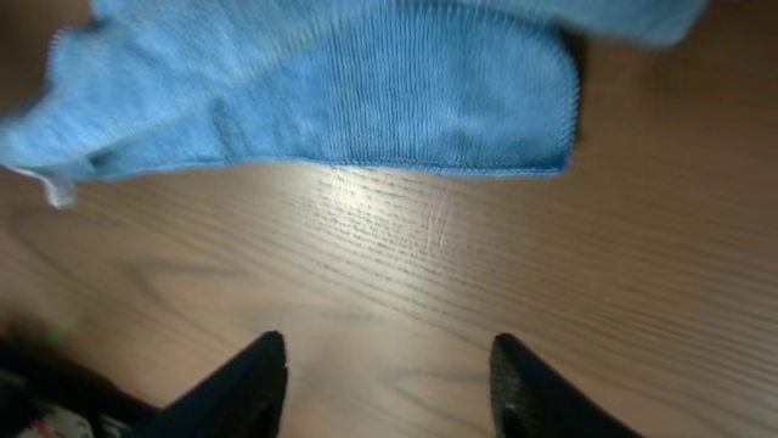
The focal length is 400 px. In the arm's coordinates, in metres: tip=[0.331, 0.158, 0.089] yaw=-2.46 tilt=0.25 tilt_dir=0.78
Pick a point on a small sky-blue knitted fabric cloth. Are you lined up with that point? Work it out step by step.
Small sky-blue knitted fabric cloth: at (428, 85)
Spot straight below the gripper: (441, 199)
Error right in the image ≈ -0.007 m
Error up in the image ≈ 0.051 m
Image right, in the arm's axes = (cos(yaw), sin(yaw)) = (cos(-2.46), sin(-2.46)) = (-0.777, -0.630)
Image up, in the arm's axes = (-sin(yaw), cos(yaw)) = (0.630, -0.777)
Move = error right * image right + error up * image up = -0.007 * (-0.777, -0.630) + 0.051 * (0.630, -0.777) = (0.038, -0.035) m
Goal = tip + move = (0.331, 0.158) + (0.038, -0.035) = (0.369, 0.123) m
Length of the move = sqrt(0.038^2 + (-0.035)^2) = 0.052 m
Lined up (within 0.02 m)? 0.052 >= 0.02, so no
